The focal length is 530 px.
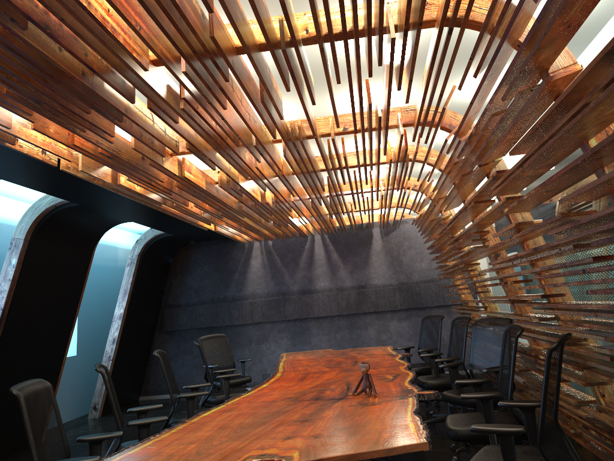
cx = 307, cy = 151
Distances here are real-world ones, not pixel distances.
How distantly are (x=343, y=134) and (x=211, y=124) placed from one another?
1.52 metres

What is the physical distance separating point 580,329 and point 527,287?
0.53 m

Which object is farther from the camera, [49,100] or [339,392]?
[339,392]

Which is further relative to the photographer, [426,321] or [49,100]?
[426,321]

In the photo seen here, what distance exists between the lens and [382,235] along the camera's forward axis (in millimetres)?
10979

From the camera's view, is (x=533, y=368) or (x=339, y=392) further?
(x=533, y=368)

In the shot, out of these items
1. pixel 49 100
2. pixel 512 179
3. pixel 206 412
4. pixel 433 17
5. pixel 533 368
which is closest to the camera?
pixel 433 17

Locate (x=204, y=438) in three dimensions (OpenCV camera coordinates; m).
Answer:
(-0.61, 1.71, 3.14)

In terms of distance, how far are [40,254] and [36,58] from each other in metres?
4.97

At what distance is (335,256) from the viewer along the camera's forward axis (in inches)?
432

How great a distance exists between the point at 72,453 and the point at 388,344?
19.3 feet

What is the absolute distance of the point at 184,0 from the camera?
256 centimetres

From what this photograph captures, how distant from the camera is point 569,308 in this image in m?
3.53

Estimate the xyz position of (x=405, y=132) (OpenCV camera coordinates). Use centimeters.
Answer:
(98, -19, 525)

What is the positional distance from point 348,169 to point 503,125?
2.39 m

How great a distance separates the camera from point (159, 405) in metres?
4.57

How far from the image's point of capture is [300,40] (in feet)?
10.5

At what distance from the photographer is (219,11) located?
12.2 ft

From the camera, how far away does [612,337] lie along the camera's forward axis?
3079mm

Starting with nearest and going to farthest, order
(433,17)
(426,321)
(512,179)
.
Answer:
(433,17) < (512,179) < (426,321)

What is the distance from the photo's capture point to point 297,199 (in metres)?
7.77

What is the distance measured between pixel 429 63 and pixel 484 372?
306 centimetres

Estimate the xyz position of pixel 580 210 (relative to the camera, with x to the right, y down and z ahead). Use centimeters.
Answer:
(294, 63, 565)
